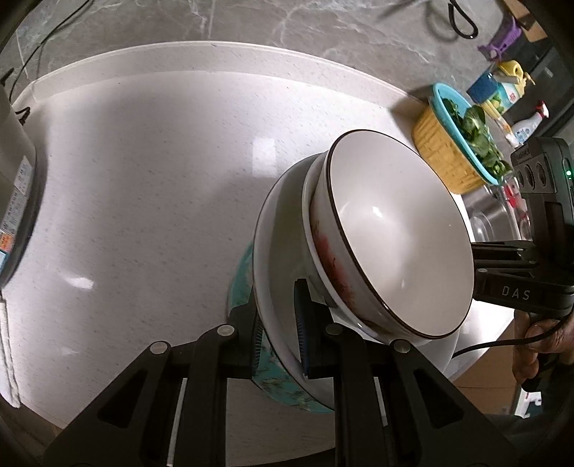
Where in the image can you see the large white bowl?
(276, 230)

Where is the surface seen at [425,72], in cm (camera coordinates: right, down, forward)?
(38.6, -42.5, 38.3)

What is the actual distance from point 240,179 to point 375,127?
1.192ft

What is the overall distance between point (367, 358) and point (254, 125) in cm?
38.0

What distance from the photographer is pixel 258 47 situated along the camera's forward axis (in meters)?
0.359

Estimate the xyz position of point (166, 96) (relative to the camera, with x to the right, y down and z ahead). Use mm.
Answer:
(-225, -265, 338)

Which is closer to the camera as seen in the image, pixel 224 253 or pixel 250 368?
pixel 250 368

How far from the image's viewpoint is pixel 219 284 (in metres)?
0.251

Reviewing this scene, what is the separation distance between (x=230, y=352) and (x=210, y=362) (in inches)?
0.40

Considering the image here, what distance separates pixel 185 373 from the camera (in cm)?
6.4

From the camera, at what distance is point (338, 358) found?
2.61 inches

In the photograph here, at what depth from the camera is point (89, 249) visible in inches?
8.50

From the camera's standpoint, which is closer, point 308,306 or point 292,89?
point 308,306

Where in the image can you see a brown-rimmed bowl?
(402, 230)

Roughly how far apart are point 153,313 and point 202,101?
365 millimetres

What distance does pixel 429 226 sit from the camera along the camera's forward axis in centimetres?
14.5

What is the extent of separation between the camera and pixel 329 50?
37.3cm

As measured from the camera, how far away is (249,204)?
0.984 feet

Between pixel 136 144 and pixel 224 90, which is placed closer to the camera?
pixel 136 144
